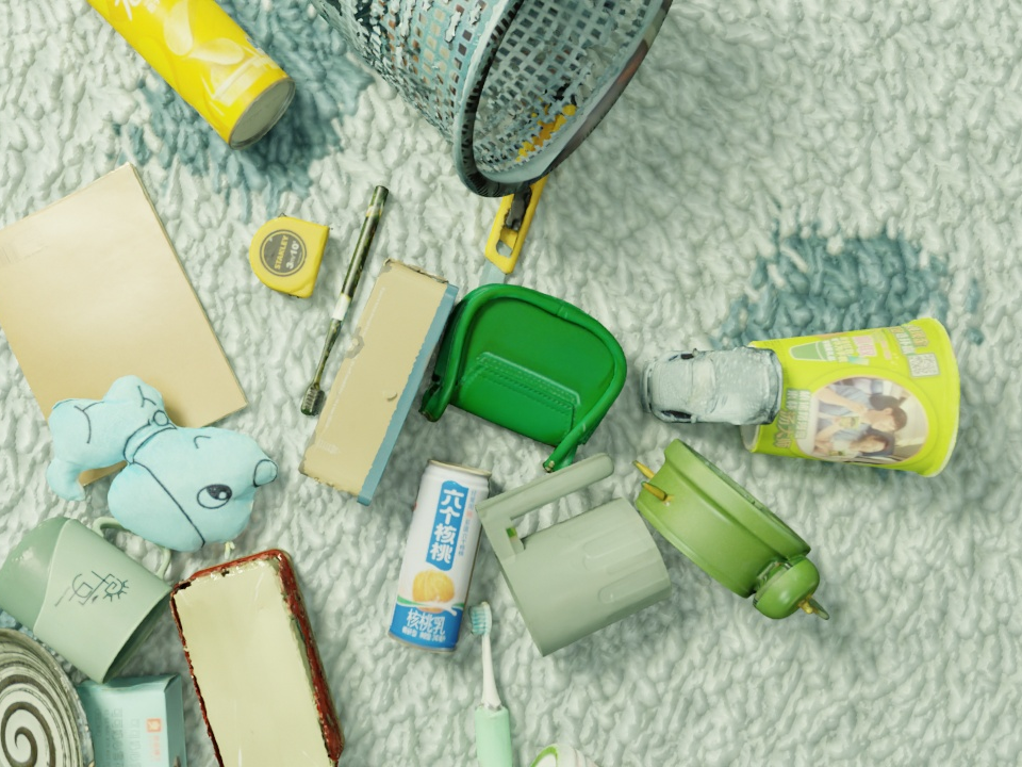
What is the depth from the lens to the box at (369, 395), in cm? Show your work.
Edges: (423, 272), (333, 488)
Actual size across the view ≈ 17.1 cm
Size in the image = sqrt((423 - 333)^2 + (488 - 272)^2) = 234 px
Focal length ≈ 980 px
Distance from the camera = focal length * actual size / size in the image = 980 * 17.1 / 234 = 71.6 cm
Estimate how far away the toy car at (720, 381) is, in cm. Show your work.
Edges: (642, 386), (782, 386)
Actual size across the view ≈ 9.9 cm
Size in the image = 782 - 642 = 140 px
Distance from the camera = focal length * actual size / size in the image = 980 * 9.9 / 140 = 69.3 cm
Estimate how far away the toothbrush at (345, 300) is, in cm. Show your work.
Edges: (381, 186), (307, 416)
Actual size across the view ≈ 18.5 cm
Size in the image = sqrt((381 - 307)^2 + (416 - 186)^2) = 242 px
Distance from the camera = focal length * actual size / size in the image = 980 * 18.5 / 242 = 74.9 cm
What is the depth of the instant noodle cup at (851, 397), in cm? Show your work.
Edges: (741, 427), (958, 427)
Actual size across the view ≈ 15.4 cm
Size in the image = 958 - 741 = 217 px
Distance from the camera = focal length * actual size / size in the image = 980 * 15.4 / 217 = 69.5 cm
